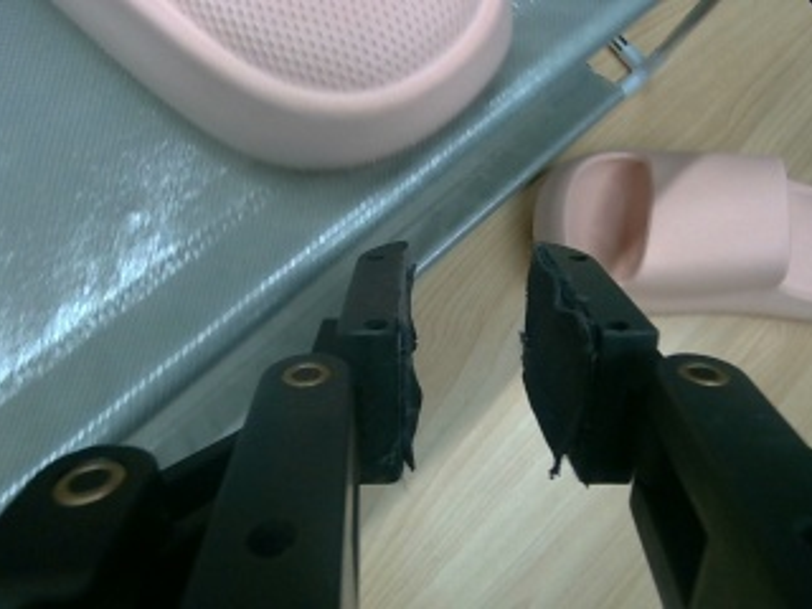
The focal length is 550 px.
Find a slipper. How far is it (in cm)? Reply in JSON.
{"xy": [716, 237], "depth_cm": 30.3}
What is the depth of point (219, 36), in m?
0.12
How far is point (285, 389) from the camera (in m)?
0.07
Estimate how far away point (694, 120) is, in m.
0.40
